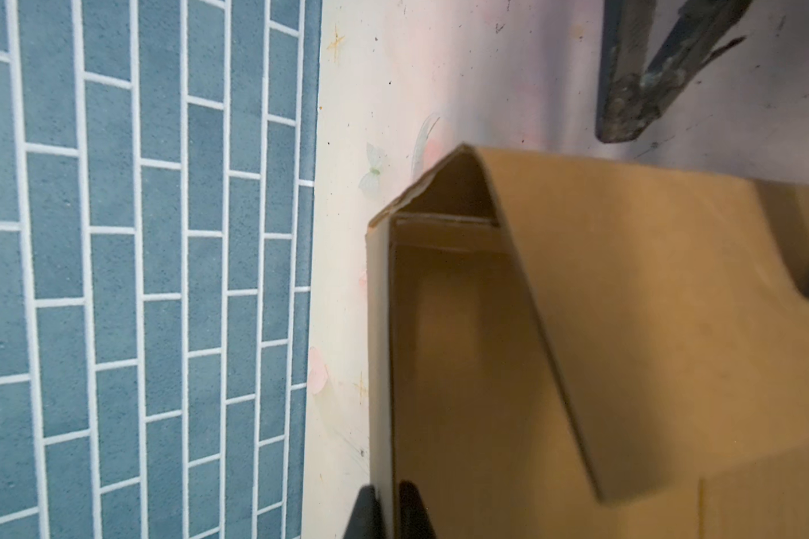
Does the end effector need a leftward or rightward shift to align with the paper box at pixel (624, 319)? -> right
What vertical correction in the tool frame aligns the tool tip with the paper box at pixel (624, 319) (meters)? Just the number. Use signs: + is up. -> 0.051
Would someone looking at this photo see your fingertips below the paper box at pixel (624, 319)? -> yes
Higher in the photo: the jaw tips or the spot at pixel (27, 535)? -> the jaw tips
